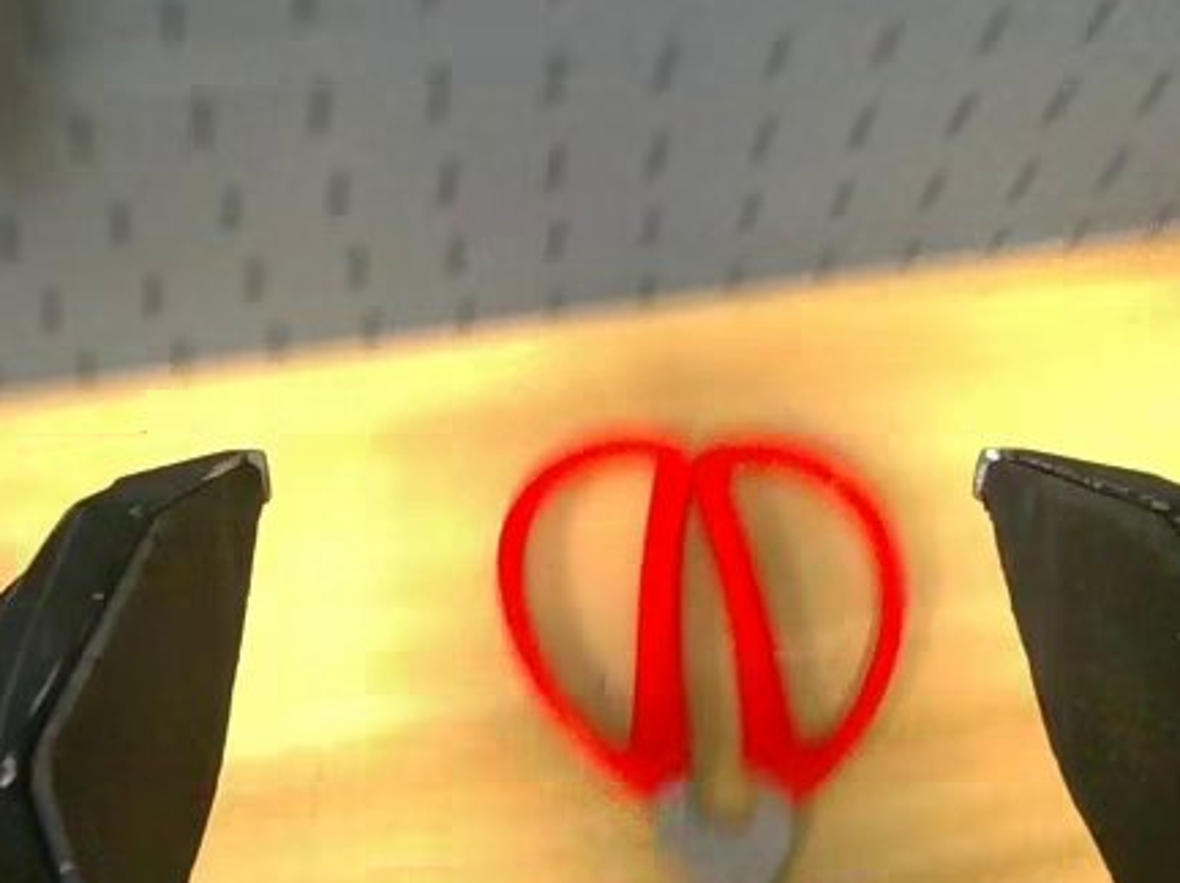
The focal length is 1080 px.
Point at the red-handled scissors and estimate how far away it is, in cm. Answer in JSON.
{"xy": [737, 868], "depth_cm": 19.8}
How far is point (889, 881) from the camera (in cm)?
19.7
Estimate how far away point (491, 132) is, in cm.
22.9
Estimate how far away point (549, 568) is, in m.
0.241
